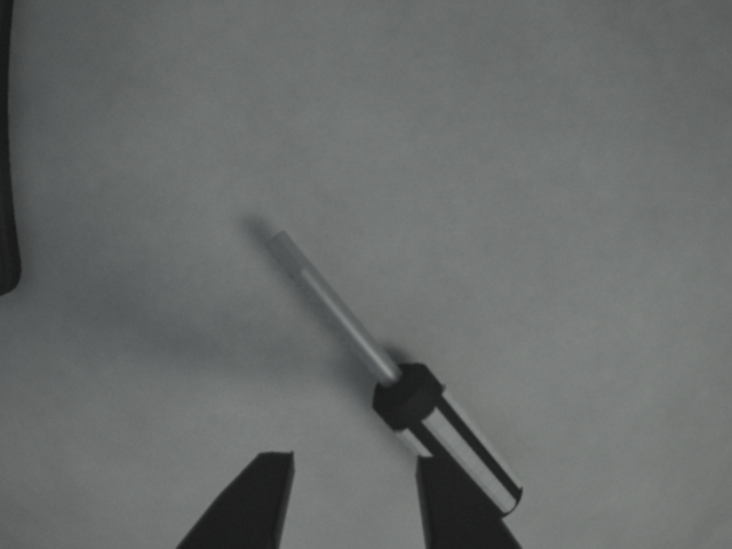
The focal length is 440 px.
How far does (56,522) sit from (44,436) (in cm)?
5.4

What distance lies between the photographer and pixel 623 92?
103 millimetres

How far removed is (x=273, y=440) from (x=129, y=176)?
8.9cm

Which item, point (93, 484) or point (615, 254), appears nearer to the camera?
point (615, 254)

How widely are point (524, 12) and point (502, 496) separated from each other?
13.4 centimetres

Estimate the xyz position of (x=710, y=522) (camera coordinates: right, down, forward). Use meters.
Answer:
(0.171, 0.121, 0.148)

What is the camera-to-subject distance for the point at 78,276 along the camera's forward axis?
115 mm

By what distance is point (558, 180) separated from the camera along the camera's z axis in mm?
110

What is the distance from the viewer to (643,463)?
13.5 cm

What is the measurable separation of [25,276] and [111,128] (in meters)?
0.059

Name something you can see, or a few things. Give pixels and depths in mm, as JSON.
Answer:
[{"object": "screwdriver", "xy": [408, 391], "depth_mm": 106}]

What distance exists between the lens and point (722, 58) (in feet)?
0.323

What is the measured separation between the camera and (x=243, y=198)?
0.110 m

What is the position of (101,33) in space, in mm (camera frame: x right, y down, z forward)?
(-75, -69, 97)

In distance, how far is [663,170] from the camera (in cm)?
10.8

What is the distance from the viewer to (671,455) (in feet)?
0.442
